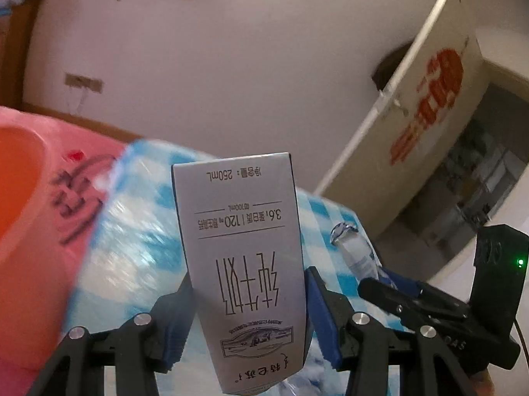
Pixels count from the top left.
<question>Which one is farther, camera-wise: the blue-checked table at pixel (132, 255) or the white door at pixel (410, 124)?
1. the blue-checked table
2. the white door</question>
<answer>2</answer>
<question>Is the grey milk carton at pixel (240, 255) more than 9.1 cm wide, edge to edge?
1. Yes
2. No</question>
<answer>2</answer>
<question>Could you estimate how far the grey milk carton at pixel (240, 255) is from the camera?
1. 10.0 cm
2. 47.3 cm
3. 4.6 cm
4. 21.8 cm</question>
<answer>1</answer>
